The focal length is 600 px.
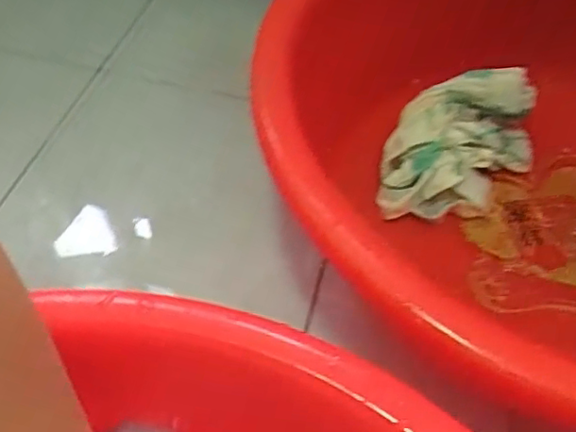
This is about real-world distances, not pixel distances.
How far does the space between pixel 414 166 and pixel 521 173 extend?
0.121 meters

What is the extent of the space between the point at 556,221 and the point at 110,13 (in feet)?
2.444

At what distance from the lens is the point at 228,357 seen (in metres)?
0.298

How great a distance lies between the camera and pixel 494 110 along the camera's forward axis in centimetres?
58.4

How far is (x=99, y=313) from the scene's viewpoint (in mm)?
298

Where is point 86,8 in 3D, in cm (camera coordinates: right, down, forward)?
(-32.6, -33.7, 97.9)

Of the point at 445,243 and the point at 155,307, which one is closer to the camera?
the point at 155,307

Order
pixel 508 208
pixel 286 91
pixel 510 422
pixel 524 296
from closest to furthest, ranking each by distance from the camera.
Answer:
1. pixel 510 422
2. pixel 524 296
3. pixel 508 208
4. pixel 286 91

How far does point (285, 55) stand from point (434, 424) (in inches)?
16.77

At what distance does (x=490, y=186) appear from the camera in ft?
1.829

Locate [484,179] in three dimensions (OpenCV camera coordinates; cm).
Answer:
(18.1, -3.3, 55.7)

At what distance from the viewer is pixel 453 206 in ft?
1.763

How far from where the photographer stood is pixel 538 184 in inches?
22.61

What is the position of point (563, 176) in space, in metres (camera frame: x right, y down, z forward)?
(0.259, -0.037, 0.569)

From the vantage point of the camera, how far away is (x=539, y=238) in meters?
0.541

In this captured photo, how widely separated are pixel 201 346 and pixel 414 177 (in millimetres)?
298

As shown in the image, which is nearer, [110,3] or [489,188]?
[489,188]

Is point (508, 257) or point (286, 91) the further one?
point (286, 91)

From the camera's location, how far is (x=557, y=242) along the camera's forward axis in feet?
1.742

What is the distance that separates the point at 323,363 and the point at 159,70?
1.651 ft

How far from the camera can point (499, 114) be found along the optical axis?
23.17 inches

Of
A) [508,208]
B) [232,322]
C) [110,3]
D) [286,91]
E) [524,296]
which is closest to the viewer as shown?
[232,322]

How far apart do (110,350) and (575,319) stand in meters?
0.371
